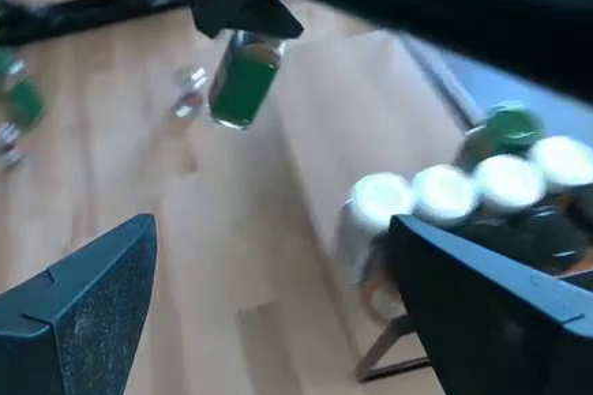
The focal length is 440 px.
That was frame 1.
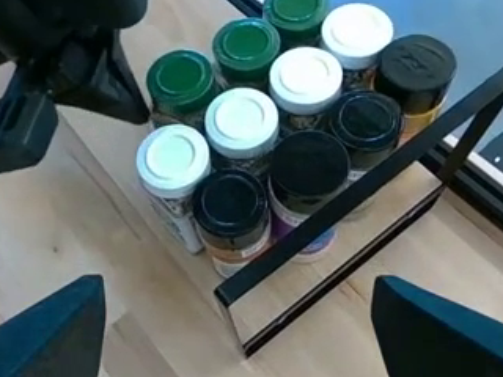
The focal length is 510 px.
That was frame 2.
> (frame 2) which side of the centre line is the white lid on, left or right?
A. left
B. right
A. left
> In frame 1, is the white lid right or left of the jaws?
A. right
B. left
A. right
